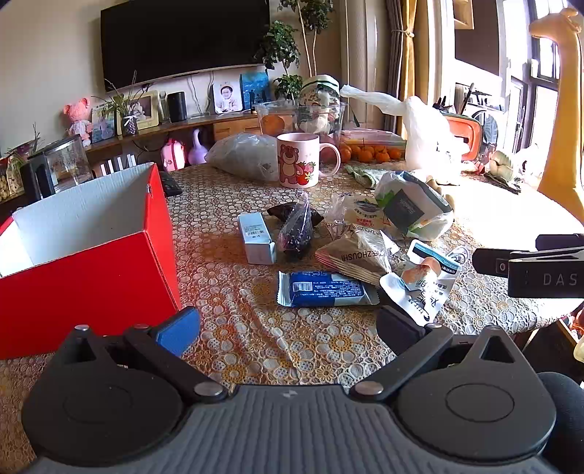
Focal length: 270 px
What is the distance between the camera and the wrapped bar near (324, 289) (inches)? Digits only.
10
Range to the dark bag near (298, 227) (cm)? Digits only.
31
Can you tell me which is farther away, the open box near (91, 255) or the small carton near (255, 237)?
small carton
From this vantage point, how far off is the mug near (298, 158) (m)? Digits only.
0.48
